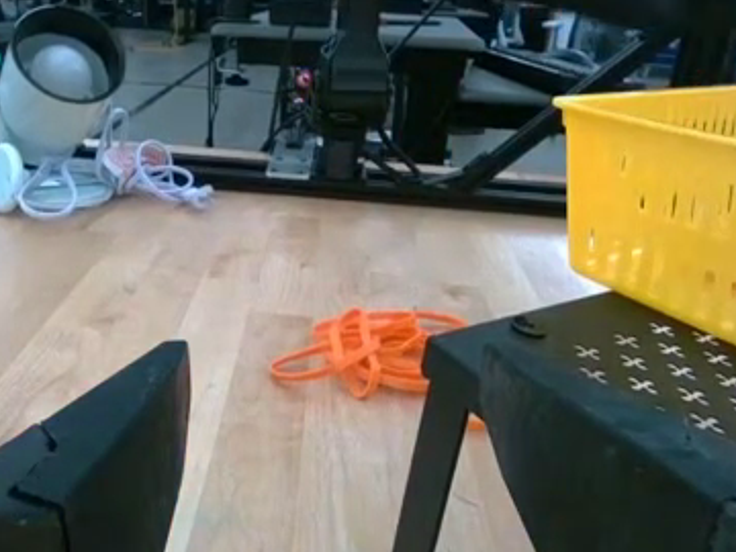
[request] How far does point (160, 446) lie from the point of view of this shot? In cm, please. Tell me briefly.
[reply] That's 8.4 centimetres.
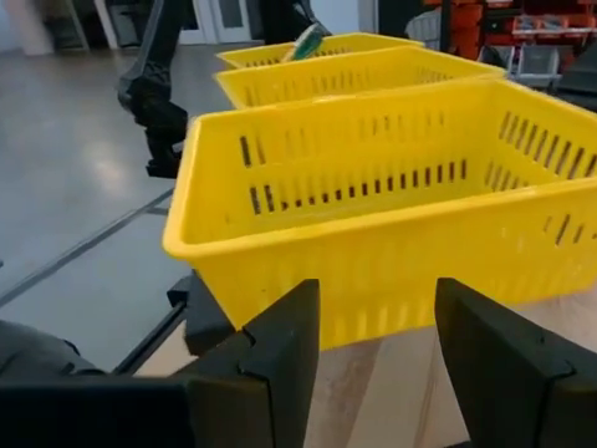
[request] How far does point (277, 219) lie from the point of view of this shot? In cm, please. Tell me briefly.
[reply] That's 23.1 centimetres.
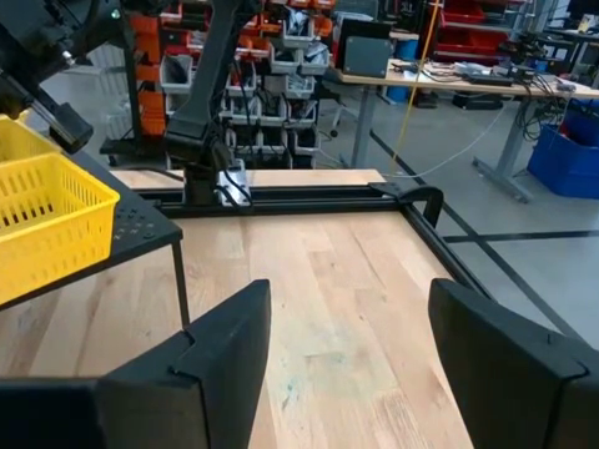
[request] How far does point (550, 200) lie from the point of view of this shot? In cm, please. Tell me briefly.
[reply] That's 280.4 centimetres.
